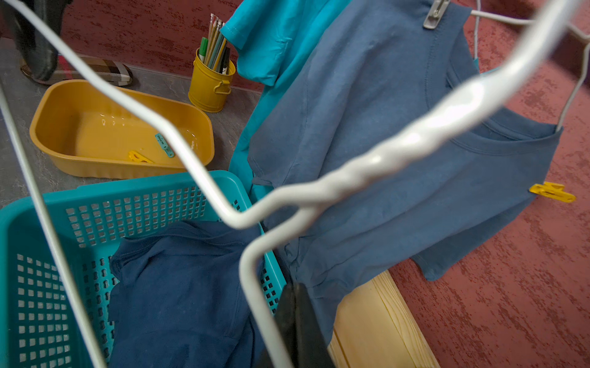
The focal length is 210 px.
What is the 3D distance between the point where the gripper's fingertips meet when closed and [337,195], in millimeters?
51

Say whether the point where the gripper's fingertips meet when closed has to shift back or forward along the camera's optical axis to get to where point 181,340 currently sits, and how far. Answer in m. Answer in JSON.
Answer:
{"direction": "forward", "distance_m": 0.135}

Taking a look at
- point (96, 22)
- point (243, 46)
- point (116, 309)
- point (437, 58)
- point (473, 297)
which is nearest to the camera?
point (437, 58)

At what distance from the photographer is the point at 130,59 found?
1.852 feet

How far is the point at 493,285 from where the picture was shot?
40.4 centimetres

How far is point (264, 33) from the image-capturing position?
1.024 ft

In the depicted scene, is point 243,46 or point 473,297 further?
point 473,297

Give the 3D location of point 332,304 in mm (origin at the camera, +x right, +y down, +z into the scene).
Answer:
(77, 218, 389)

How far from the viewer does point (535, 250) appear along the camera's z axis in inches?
14.11

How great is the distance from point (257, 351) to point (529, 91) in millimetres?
577

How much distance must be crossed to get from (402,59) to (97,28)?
67.0cm

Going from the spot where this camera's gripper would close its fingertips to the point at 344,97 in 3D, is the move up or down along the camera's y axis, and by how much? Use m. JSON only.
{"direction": "up", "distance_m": 0.143}

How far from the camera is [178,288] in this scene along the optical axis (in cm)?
24.9

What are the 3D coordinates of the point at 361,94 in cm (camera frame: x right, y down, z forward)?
(9.0, -10.2, 26.3)

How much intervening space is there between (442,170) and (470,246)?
0.643 feet

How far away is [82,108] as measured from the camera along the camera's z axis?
0.378m

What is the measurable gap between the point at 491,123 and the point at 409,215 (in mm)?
161

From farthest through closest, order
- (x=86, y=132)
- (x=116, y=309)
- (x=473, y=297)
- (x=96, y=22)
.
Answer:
(x=96, y=22) → (x=473, y=297) → (x=86, y=132) → (x=116, y=309)

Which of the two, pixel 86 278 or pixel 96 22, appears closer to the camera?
pixel 86 278

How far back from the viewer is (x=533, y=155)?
0.272 meters

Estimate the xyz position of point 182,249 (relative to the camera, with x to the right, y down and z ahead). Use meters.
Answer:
(-0.150, 0.089, 0.284)

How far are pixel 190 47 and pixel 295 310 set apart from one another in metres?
0.724

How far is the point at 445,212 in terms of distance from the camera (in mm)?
340

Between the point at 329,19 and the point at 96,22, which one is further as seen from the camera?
the point at 96,22

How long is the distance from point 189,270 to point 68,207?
150mm

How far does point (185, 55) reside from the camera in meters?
0.611

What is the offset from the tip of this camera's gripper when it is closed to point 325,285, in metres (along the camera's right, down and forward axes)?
(0.065, 0.137, 0.298)
